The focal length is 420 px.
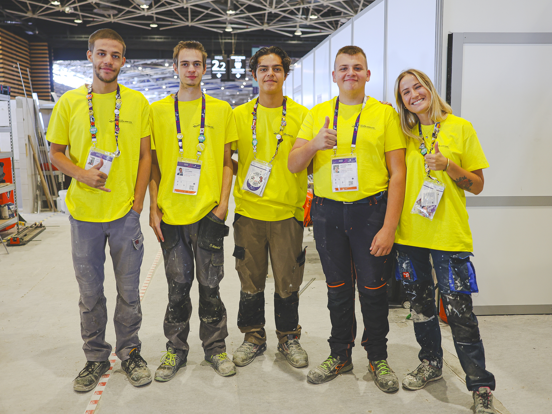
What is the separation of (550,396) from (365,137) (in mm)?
1649

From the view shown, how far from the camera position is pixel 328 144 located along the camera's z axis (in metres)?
1.97

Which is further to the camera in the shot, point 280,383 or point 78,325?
point 78,325

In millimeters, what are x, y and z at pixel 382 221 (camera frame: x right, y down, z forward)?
(539, 76, 2116)

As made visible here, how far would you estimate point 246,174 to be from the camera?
236cm

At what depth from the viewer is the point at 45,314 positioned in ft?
10.9

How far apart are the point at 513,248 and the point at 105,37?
305 centimetres

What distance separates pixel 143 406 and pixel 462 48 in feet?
9.79

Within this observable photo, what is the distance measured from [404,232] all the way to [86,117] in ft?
5.56

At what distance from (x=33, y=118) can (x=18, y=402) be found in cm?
728

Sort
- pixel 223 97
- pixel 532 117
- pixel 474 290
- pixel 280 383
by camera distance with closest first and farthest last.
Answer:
1. pixel 474 290
2. pixel 280 383
3. pixel 532 117
4. pixel 223 97

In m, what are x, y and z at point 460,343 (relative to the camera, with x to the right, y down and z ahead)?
(0.90, 0.66, 2.02)

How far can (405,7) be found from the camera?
11.1 ft

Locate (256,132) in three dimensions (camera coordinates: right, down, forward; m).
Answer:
(-0.11, -0.42, 2.34)

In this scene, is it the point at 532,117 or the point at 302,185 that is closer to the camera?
the point at 302,185

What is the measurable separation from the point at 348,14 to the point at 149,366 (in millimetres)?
12983

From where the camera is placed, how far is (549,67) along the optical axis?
9.72 ft

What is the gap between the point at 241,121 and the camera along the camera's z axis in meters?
2.37

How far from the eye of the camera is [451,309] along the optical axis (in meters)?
2.02

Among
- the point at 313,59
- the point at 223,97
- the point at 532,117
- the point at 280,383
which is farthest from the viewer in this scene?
the point at 223,97

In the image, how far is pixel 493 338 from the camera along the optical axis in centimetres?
280

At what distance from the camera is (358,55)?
205 centimetres

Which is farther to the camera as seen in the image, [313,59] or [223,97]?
[223,97]
